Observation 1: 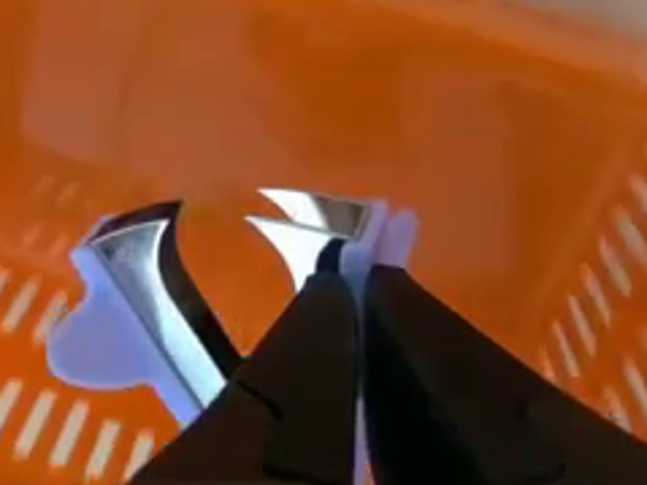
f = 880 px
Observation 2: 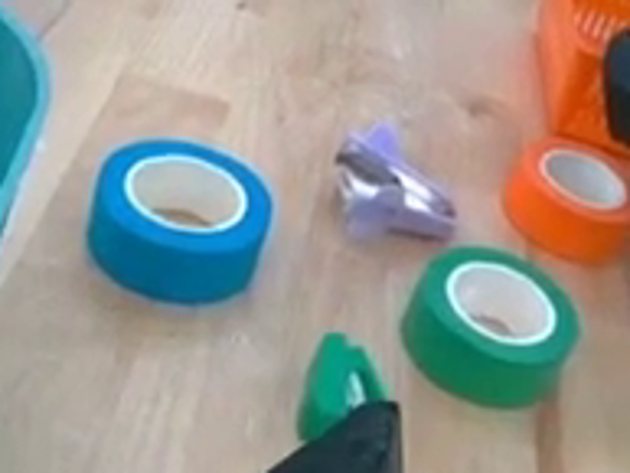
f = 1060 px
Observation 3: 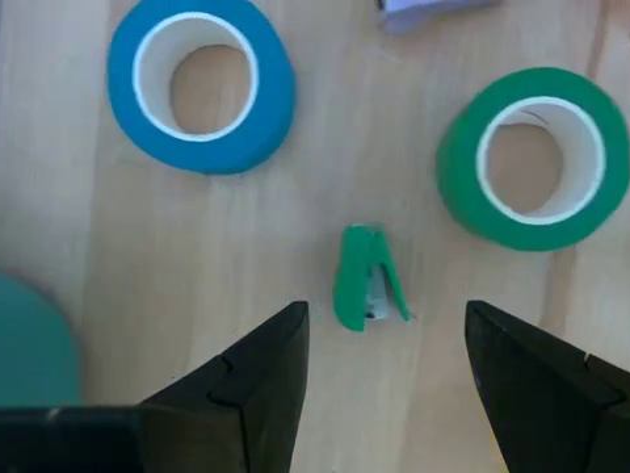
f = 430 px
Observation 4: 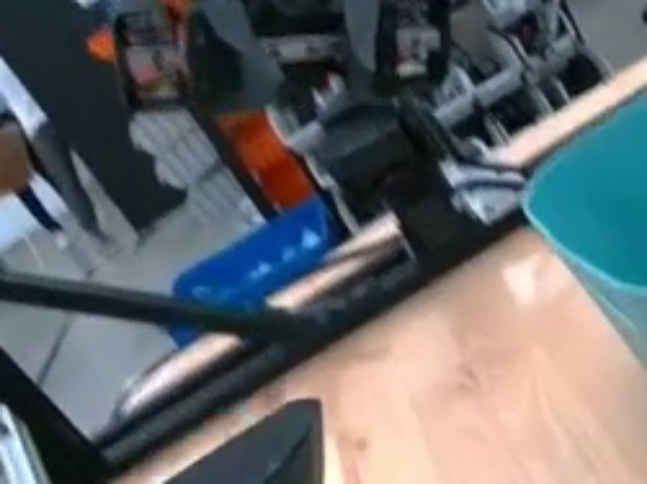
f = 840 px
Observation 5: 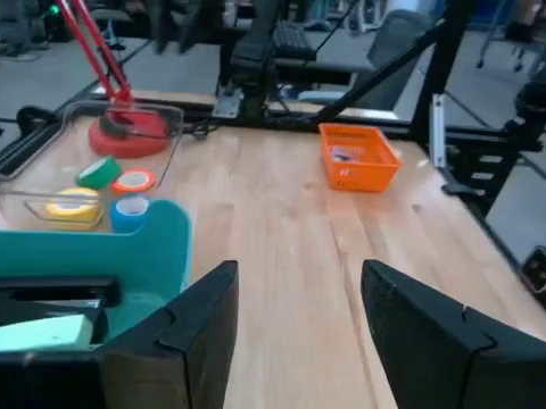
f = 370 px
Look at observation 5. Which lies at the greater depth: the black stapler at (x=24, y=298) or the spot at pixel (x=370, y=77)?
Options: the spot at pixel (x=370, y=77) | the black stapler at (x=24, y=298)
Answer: the spot at pixel (x=370, y=77)
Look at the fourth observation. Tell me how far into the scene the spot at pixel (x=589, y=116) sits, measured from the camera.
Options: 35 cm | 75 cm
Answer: 75 cm
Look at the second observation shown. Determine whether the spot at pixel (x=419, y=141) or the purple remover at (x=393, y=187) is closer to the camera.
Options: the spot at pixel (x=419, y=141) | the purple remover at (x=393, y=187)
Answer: the purple remover at (x=393, y=187)
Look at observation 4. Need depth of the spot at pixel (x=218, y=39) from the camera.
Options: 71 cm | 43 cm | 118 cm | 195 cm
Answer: 43 cm
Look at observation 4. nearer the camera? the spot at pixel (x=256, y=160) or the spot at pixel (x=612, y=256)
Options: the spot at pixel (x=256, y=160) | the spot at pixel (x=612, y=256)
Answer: the spot at pixel (x=612, y=256)
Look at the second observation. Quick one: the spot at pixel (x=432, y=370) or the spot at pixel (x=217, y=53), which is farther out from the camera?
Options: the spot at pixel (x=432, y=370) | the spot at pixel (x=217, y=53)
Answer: the spot at pixel (x=217, y=53)
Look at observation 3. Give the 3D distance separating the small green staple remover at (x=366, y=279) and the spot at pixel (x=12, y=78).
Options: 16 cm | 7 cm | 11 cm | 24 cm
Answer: 16 cm
